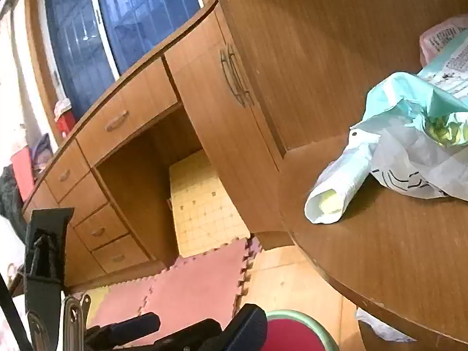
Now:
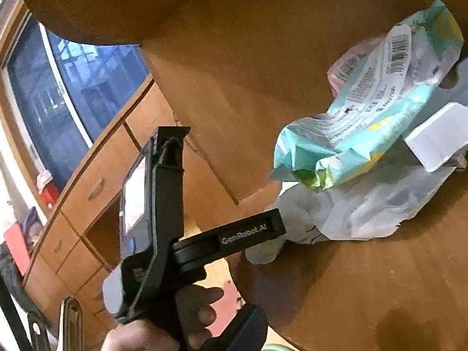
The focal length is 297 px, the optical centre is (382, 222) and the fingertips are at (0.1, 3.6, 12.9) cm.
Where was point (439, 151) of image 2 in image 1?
out of view
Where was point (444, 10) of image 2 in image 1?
out of view
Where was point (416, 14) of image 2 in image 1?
out of view
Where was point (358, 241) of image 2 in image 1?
[464, 202]
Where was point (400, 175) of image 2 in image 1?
out of view
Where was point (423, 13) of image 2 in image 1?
out of view
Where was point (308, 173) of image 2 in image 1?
[440, 124]
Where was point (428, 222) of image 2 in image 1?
out of view
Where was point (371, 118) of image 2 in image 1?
out of view
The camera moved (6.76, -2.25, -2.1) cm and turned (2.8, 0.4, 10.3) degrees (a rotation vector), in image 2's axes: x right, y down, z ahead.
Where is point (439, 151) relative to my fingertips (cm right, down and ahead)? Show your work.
In image 1: out of view, so can't triangulate
Depth by eye ≈ 18.9 cm
Right of the camera ≈ 3.8 cm
Down from the camera ≈ -4.7 cm
Offset = (right, down, depth) - fingertips = (3.8, -4.7, 18.9) - (0.1, 3.6, 12.9) = (3.7, -8.3, 6.0) cm
Is that point where the fingertips would close? no
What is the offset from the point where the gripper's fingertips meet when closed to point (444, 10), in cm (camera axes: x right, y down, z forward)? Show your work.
In image 1: out of view, so can't triangulate
Depth by eye ≈ 20.0 cm
Right of the camera ≈ 5.2 cm
Down from the camera ≈ -18.0 cm
Offset = (right, down, depth) - fingertips = (5.2, -18.0, 20.0) - (0.1, 3.6, 12.9) = (5.1, -21.6, 7.1) cm
Is that point where the fingertips would close? no
